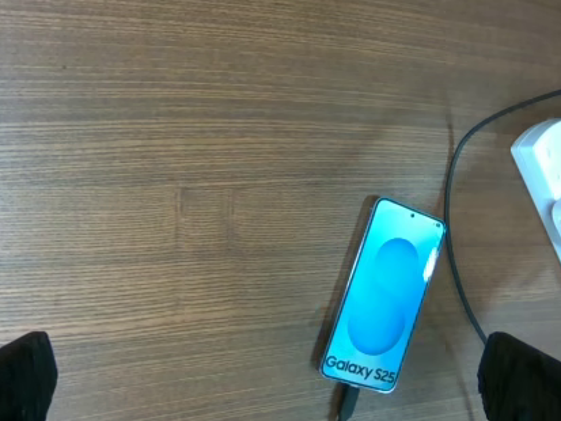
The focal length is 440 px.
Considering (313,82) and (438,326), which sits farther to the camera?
(438,326)

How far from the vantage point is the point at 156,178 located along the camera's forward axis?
0.30 meters

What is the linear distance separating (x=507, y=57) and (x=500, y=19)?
0.03 meters

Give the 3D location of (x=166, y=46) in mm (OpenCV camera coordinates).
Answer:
(-77, -111, 294)

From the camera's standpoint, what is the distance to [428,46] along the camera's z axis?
363 mm

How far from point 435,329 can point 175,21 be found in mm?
320

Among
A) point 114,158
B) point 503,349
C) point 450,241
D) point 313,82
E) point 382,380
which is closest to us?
point 503,349

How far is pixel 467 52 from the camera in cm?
37.7

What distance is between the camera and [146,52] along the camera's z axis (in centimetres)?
29.0

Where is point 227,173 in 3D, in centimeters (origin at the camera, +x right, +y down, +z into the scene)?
(-3.8, -2.7, 31.3)

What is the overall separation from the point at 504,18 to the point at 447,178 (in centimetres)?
15.5

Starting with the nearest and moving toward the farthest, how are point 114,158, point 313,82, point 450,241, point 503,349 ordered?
point 503,349 → point 114,158 → point 313,82 → point 450,241

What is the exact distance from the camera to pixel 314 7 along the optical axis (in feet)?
1.07

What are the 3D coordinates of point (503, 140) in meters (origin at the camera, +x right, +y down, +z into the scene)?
(0.200, -0.063, 0.395)

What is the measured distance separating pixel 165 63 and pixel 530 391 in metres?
0.28

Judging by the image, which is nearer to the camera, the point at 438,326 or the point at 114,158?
the point at 114,158

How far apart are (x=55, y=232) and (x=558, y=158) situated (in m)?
0.40

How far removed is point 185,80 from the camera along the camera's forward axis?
0.30 meters

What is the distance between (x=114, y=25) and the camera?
28.2 centimetres

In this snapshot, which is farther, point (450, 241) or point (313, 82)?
point (450, 241)

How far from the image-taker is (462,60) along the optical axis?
37.6cm

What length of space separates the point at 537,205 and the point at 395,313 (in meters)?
0.18

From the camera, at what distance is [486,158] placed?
390 millimetres
